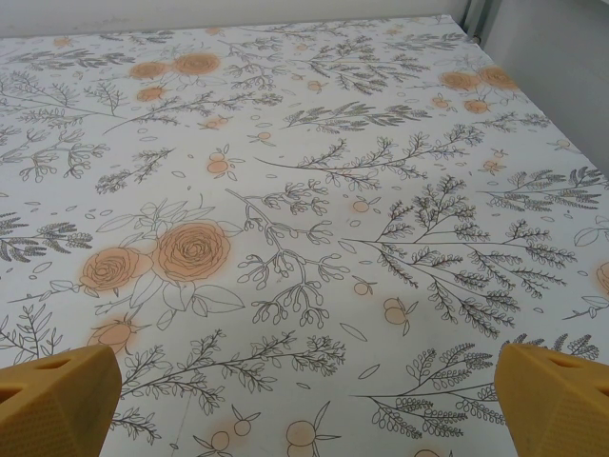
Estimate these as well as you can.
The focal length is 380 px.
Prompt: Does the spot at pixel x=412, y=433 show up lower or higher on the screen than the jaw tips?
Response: lower

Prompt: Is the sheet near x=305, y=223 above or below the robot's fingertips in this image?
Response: above

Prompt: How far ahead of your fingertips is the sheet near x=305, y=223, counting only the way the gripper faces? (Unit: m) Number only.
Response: 0.121

